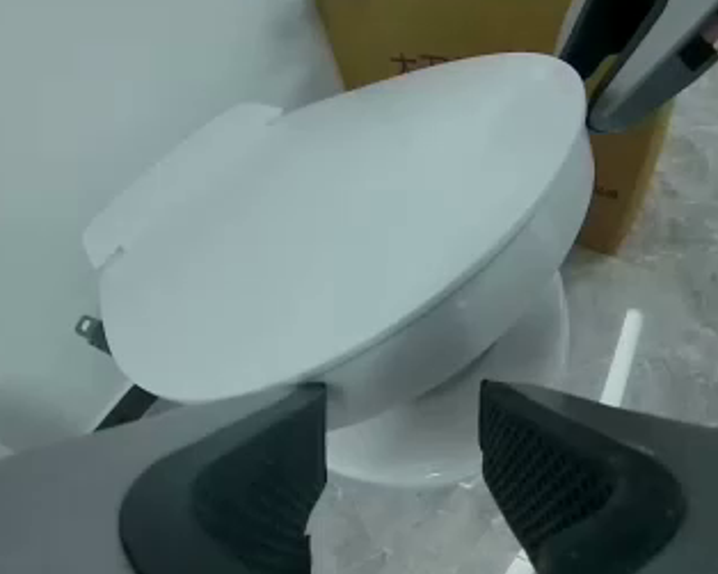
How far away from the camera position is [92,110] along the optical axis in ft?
1.71

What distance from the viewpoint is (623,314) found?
2.110ft

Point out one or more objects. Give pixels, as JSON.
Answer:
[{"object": "bowl", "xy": [463, 328]}]

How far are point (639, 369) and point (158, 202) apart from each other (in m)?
0.93

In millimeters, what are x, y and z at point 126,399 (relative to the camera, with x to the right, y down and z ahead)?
(-612, 312, 847)

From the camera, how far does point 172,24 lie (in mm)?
530

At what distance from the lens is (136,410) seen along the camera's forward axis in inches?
34.68

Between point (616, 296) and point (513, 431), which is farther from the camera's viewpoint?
point (616, 296)

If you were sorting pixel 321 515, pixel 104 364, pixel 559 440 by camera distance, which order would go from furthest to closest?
pixel 104 364
pixel 321 515
pixel 559 440

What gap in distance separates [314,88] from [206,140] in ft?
1.37

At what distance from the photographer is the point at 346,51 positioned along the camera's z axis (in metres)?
0.77

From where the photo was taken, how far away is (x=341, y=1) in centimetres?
64.5

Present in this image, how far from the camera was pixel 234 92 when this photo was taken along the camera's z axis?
2.301ft

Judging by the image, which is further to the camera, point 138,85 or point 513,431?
point 138,85

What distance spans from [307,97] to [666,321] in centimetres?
104.9

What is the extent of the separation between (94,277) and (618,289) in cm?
117.0

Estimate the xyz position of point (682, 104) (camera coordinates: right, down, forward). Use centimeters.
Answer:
(127.6, -67.6, 88.3)

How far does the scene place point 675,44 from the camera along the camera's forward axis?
0.09m
